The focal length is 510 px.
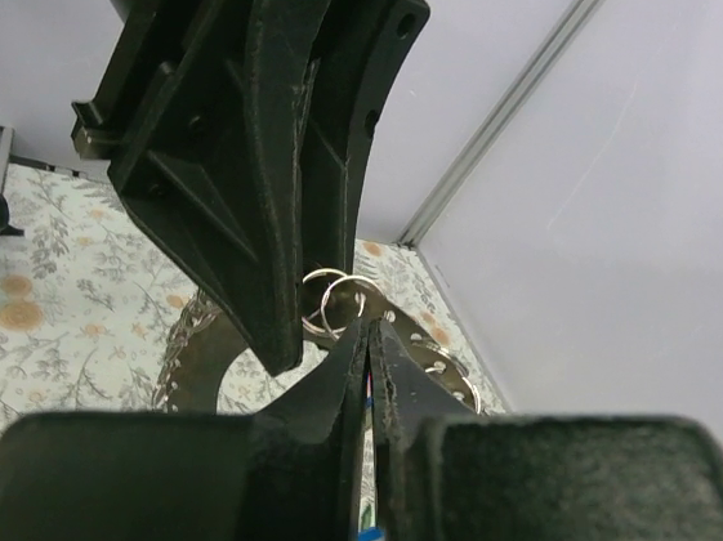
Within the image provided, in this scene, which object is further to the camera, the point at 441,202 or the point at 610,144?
the point at 441,202

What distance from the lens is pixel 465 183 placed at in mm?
1008

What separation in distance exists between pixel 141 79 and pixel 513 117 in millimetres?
887

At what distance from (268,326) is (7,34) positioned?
66.7cm

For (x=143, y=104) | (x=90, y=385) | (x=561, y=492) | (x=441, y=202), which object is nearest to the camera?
(x=561, y=492)

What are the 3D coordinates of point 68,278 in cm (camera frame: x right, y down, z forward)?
(-32.8, 0.9, 56.8)

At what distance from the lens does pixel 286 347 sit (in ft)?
0.515

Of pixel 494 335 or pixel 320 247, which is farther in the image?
pixel 494 335

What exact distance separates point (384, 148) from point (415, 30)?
77.6 cm

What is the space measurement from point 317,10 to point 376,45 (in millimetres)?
27

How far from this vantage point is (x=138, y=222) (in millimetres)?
163

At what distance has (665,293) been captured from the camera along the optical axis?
26.67 inches

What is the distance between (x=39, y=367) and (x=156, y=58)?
1.453 feet

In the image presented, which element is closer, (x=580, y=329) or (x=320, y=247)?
(x=320, y=247)

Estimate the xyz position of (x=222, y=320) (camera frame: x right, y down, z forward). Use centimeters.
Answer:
(-5.1, 1.8, 18.7)

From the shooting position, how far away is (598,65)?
80.1 cm

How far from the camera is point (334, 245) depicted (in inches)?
6.53

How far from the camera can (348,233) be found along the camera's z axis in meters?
0.169

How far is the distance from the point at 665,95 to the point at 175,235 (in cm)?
77.7

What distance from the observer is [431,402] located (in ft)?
0.280

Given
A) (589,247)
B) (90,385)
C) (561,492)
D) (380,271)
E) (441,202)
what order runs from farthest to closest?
(441,202) > (380,271) > (589,247) > (90,385) > (561,492)

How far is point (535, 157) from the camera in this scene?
0.878m

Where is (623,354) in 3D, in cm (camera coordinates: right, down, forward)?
(37.5, 12.1, 71.2)
